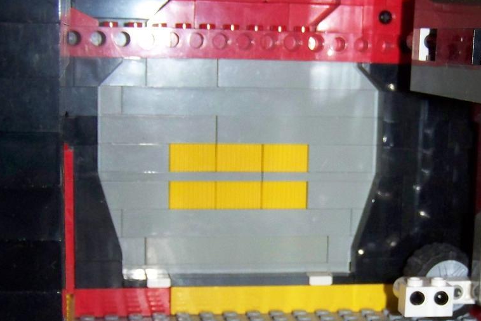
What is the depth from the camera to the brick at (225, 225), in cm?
37.7
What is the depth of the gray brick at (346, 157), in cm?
38.1
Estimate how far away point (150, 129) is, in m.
0.361
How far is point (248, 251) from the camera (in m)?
0.374
